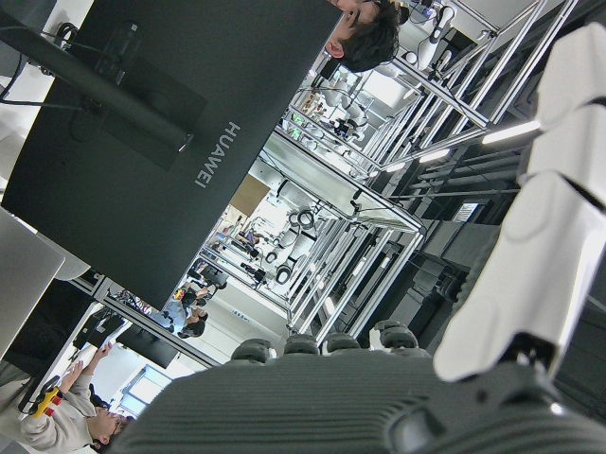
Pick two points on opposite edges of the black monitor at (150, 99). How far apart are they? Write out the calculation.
Real span ≈ 30.9 cm
Endpoints: (75, 54), (253, 161)
Span in the image = √((253 − 75)² + (161 − 54)²) = 208 px
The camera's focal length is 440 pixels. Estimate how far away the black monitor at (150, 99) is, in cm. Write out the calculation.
Distance from the camera = focal length × real span / span in the image = 440 × 30.9 / 208 = 65.4 cm
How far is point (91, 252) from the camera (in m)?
0.70
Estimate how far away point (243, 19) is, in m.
0.62
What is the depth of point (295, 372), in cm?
13.4
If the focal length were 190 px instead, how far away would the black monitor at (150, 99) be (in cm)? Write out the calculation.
Distance from the camera = focal length × real span / span in the image = 190 × 30.9 / 208 = 28.2 cm
